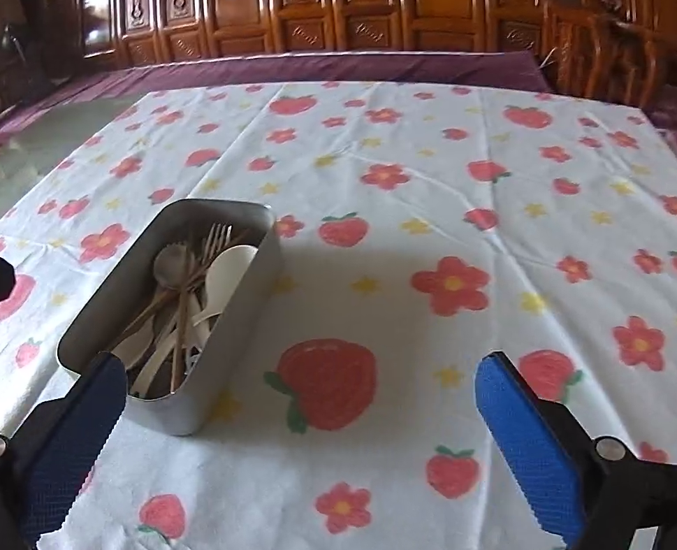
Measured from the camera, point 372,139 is 55.8 cm away.
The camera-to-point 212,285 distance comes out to 36.1 cm.
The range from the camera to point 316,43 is 126.9 cm.
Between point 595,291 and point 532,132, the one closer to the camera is point 595,291.
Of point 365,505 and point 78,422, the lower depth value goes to point 78,422.
